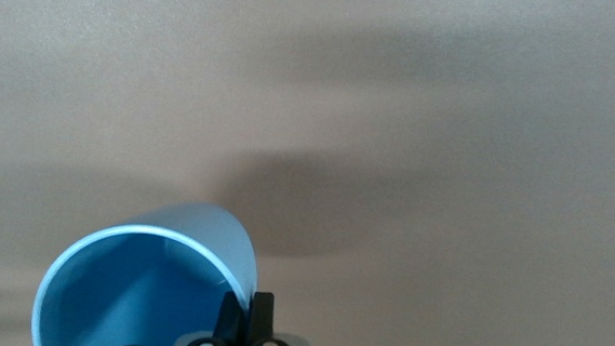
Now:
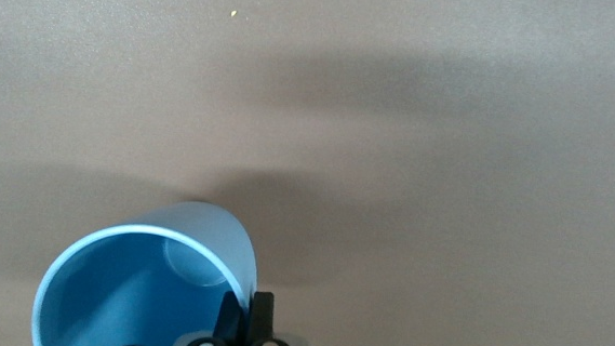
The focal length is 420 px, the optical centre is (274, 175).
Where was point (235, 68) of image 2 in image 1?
[242, 52]
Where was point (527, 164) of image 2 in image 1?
[537, 127]
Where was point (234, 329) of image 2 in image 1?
on the gripper
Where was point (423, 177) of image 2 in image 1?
[433, 147]
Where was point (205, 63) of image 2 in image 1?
[213, 49]
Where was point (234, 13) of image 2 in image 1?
out of view
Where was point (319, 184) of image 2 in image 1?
[331, 160]
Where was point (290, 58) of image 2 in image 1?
[295, 38]
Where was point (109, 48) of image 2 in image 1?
[118, 41]
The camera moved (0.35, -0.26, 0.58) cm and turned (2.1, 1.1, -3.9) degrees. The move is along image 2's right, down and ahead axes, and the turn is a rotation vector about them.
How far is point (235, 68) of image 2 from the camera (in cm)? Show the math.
Match in image 1: (242, 52)
Lens distortion: small
Corrected for the turn = (242, 52) rotated by (-2.1, -1.1, 3.9) degrees = (242, 66)
Shift in x = 242 − 235 = 7 px, too small to triangulate
Estimated depth ≈ 23.8 cm
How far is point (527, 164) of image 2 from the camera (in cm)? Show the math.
Match in image 1: (537, 127)
Lens distortion: small
Corrected for the turn = (537, 127) rotated by (-2.1, -1.1, 3.9) degrees = (527, 160)
Shift in y = 160 − 164 = -4 px, too small to triangulate
Estimated depth ≈ 26.7 cm
